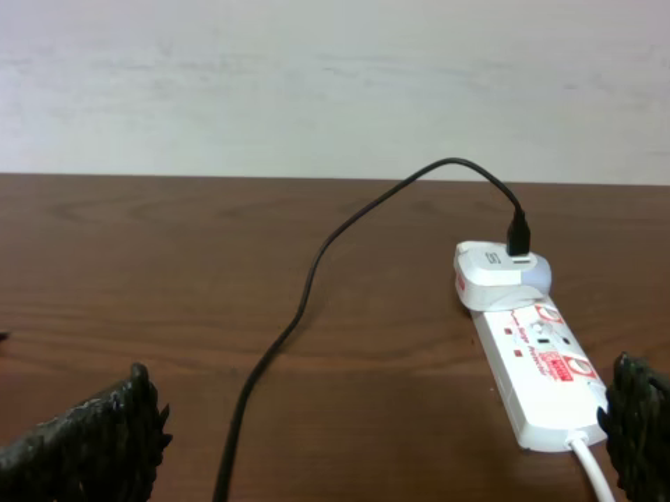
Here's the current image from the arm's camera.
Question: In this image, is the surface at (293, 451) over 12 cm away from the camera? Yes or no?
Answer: Yes.

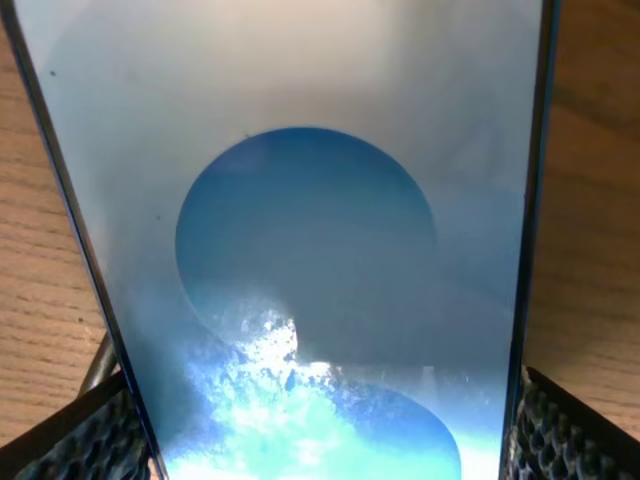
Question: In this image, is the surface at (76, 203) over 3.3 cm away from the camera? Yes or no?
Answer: Yes.

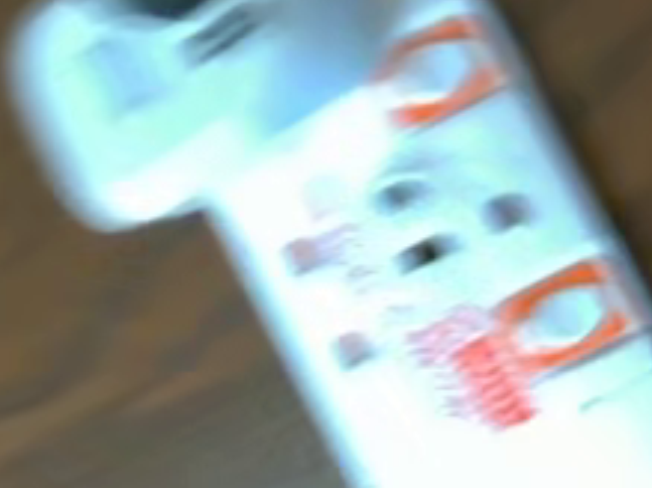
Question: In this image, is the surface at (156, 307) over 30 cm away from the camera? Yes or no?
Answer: No.

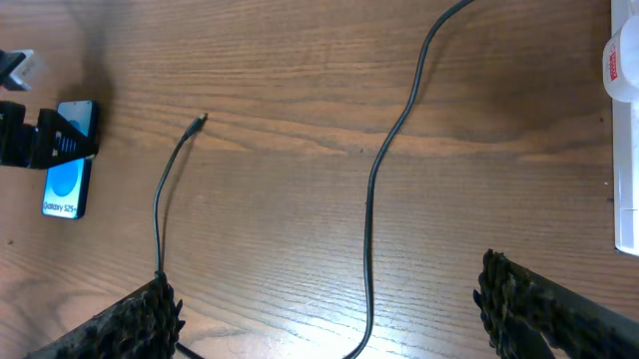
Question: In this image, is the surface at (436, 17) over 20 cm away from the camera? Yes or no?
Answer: Yes.

